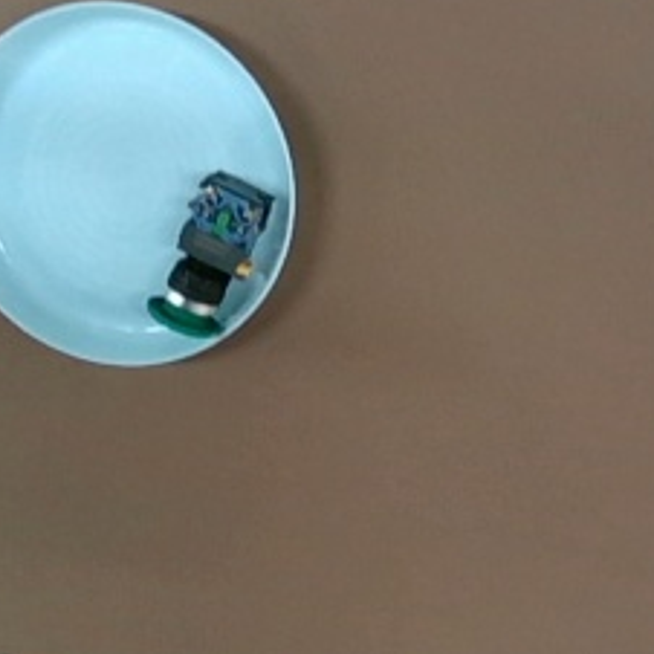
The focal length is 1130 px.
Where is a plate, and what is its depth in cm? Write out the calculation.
Pixel: (99, 111)
Edges: (117, 4), (117, 363)
Apparent size = 363 - 4 = 359 px
Physical size ~ 18.2 cm
Distance = focal length * physical size / apparent size = 1130 * 18.2 / 359 = 57.3 cm
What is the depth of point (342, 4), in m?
0.54
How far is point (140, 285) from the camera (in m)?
0.58
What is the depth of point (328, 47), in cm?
54.9
